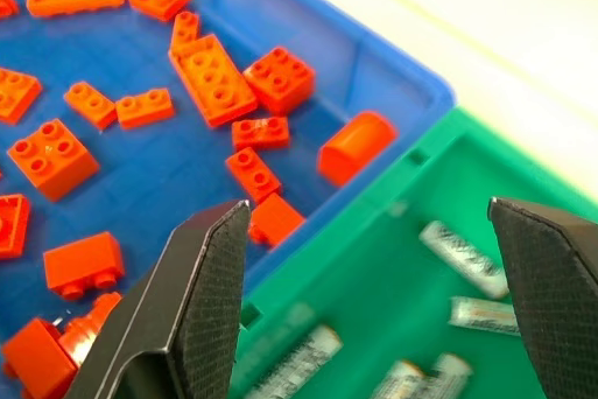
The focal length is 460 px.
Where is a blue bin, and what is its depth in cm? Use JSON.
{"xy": [162, 172], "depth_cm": 24.8}
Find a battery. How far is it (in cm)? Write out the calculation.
Location: (285, 380)
Opposite edges: (282, 361), (304, 383)
Size in pixels = √((304 − 282)² + (383 − 361)²) = 31 px
Physical size ≈ 1.3 cm
Depth = focal length × physical size ÷ size in pixels = 460 × 1.3 ÷ 31 = 19.3 cm
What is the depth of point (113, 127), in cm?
26.5
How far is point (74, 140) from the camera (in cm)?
24.6
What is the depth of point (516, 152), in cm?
18.3
